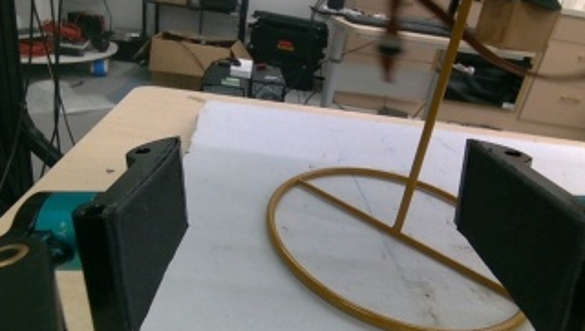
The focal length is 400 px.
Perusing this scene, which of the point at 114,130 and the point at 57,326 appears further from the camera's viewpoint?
the point at 114,130

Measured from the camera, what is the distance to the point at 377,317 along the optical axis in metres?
0.186

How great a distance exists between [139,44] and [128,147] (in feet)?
9.413

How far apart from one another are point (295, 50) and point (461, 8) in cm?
263.6

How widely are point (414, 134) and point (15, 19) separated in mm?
1055

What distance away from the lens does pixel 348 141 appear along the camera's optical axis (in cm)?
39.6

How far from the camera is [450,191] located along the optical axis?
1.096 feet

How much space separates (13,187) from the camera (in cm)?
105.3

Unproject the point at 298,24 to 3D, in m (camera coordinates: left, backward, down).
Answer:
(-0.042, -2.658, -0.960)

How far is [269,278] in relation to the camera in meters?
0.205

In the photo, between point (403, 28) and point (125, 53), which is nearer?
point (403, 28)

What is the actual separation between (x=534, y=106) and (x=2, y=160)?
312.3 centimetres

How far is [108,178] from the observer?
11.72 inches

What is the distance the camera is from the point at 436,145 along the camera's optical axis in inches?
16.67

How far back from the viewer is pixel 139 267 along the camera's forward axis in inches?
3.05

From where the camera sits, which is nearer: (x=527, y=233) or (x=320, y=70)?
(x=527, y=233)

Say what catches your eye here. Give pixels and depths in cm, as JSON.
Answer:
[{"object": "hat stand", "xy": [434, 108], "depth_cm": 22.0}]

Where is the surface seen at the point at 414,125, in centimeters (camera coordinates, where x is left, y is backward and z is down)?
(-14.5, -47.5, -4.8)
